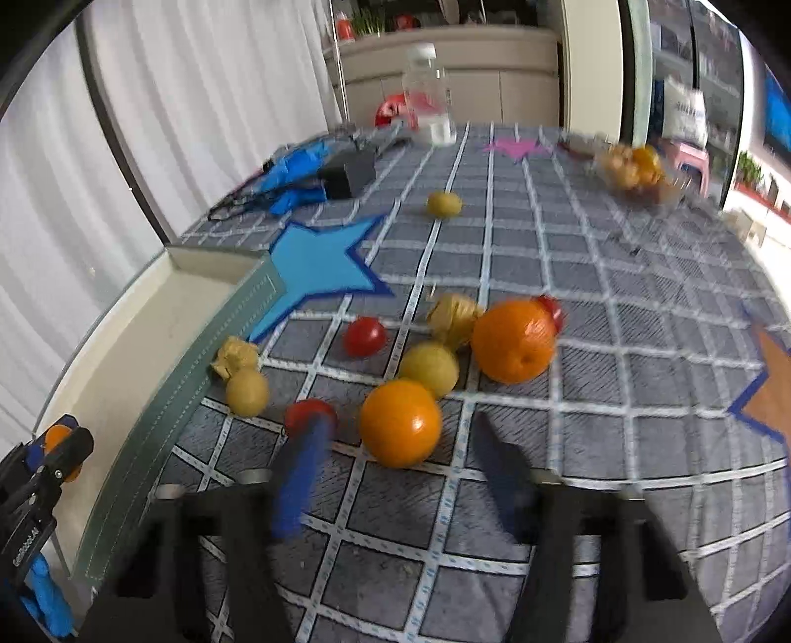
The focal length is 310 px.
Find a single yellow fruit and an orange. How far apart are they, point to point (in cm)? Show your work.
Single yellow fruit: at (444, 204), depth ≈ 22.8 cm
Orange: at (399, 423), depth ≈ 10.6 cm
Difference across the image ≈ 14.3 cm
Depth difference = 22.8 − 10.6 = 12.2 cm
Distance = √(difference across the image² + depth difference²) = √(14.3² + 12.2²) = 18.8 cm
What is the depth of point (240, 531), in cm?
5.2
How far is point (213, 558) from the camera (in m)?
0.10
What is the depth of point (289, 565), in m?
0.10
